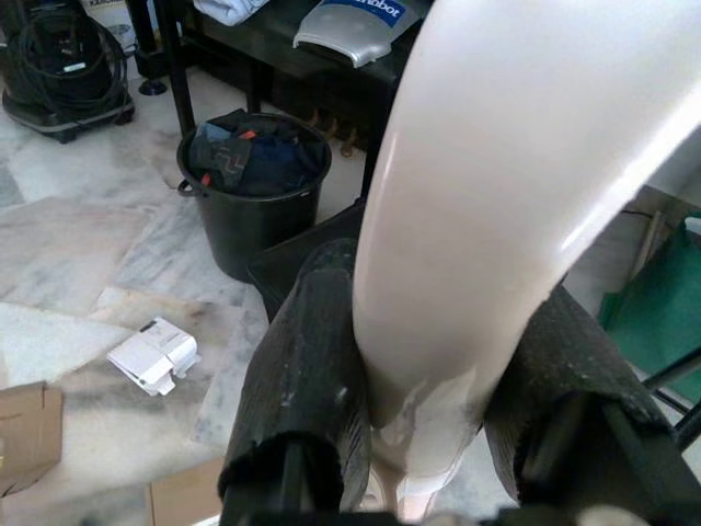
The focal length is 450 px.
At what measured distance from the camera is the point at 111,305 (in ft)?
2.951

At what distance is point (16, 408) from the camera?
0.741 meters

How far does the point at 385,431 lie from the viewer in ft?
0.231

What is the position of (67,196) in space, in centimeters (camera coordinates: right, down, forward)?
(-70.9, -14.8, 109.6)

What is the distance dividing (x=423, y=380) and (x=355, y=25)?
0.779 m

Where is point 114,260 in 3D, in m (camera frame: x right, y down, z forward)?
(-0.526, 0.008, 0.976)

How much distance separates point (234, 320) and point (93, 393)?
27.5 cm

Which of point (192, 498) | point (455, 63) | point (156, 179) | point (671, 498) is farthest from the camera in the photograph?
point (156, 179)

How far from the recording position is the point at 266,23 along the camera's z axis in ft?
2.659

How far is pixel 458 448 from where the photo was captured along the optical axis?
0.080 m

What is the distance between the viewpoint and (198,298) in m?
0.932

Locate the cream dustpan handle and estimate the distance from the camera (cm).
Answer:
(493, 187), 7.1 cm

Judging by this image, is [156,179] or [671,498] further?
[156,179]

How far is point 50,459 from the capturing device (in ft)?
2.289

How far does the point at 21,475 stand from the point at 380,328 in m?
0.866

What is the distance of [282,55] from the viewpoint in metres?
0.813

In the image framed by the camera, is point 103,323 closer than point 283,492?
No
